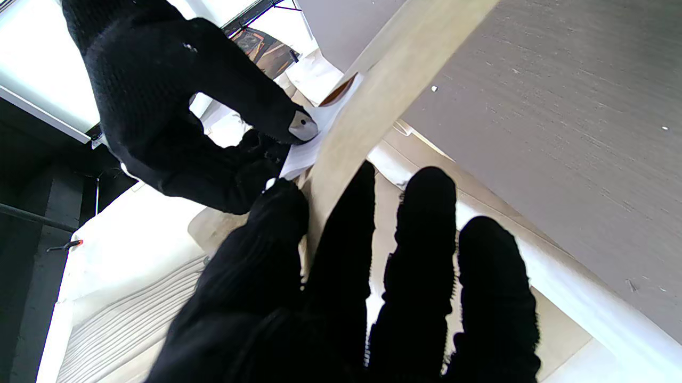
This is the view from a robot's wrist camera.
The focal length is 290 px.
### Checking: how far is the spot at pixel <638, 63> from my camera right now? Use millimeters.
200 mm.

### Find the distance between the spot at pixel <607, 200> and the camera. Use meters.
The depth is 0.301 m.

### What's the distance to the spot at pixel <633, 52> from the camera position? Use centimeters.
Estimated at 19.9 cm.

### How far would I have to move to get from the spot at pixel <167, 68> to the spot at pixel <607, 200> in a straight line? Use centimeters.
Roughly 40.6 cm in a straight line.

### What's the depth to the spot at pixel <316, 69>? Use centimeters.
Around 107.0 cm.

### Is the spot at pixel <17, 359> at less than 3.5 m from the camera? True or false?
true

